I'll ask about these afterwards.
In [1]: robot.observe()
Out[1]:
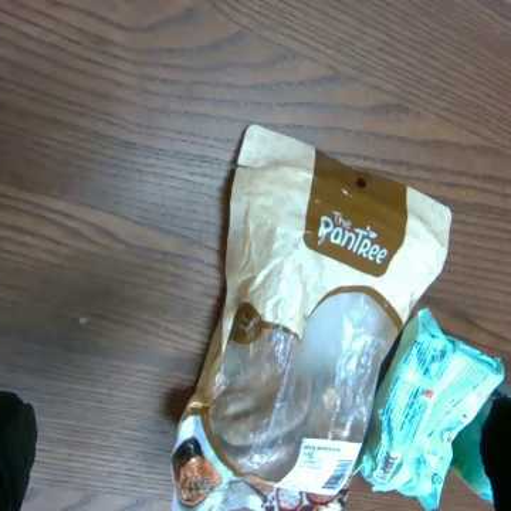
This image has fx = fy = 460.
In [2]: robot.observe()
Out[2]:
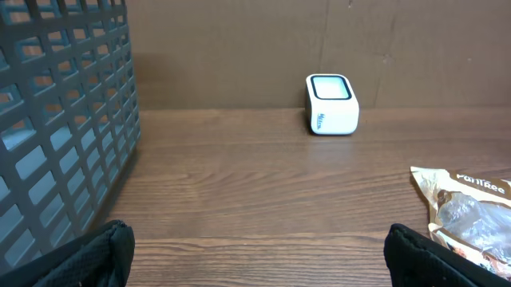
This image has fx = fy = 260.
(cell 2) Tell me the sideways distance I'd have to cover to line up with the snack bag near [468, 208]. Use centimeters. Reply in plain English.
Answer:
My estimate is 23.2 centimetres right.
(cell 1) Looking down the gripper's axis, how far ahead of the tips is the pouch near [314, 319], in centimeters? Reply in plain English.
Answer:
The pouch near [314, 319]: 15.2 centimetres.
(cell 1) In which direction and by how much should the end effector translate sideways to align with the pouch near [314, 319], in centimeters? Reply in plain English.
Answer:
Around 3.6 centimetres right.
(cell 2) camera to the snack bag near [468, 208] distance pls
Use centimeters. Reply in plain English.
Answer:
Roughly 28.0 centimetres.
